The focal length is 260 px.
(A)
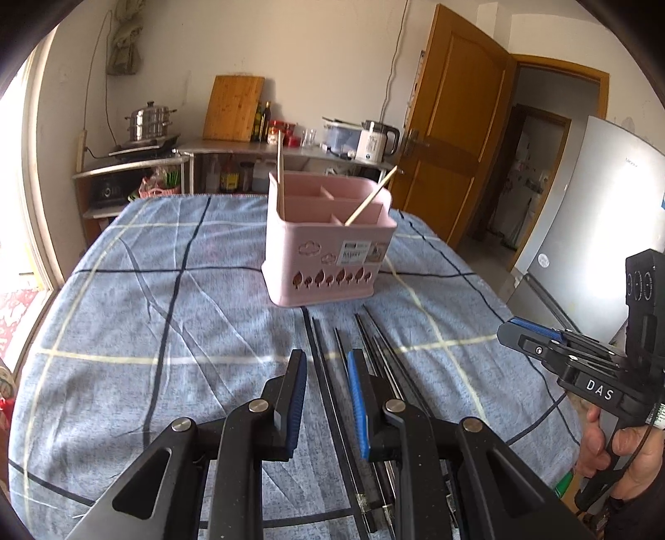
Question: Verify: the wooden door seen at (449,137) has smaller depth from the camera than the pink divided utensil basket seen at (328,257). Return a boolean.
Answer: false

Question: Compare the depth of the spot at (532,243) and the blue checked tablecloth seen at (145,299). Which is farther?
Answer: the spot at (532,243)

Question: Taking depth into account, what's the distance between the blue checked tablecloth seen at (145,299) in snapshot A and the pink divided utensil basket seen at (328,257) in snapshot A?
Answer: 23.6 centimeters

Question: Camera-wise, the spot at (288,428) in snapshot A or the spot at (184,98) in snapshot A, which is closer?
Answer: the spot at (288,428) in snapshot A

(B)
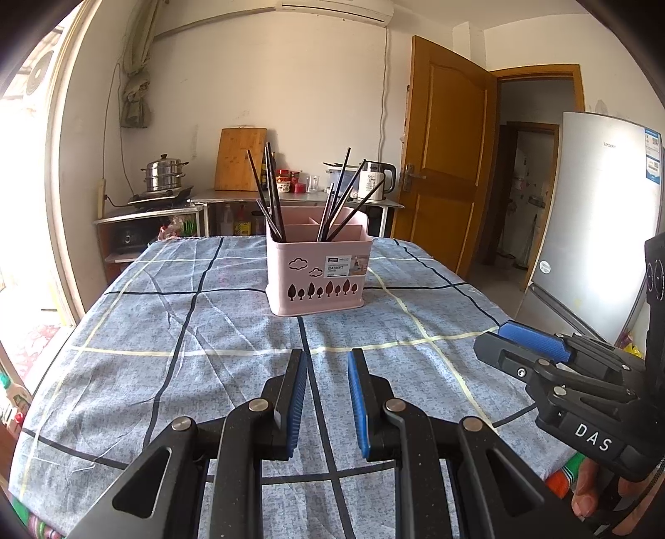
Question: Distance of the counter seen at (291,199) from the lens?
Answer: 127.6 centimeters

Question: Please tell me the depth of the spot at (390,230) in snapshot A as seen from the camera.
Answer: 29.9 centimeters

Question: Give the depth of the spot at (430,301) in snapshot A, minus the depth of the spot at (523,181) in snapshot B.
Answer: -222.6 centimeters

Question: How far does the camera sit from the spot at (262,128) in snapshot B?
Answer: 137.7 centimeters

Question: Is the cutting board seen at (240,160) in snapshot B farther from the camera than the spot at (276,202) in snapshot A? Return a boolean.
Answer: true

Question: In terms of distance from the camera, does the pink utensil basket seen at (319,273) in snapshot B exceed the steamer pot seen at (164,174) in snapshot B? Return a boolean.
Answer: false

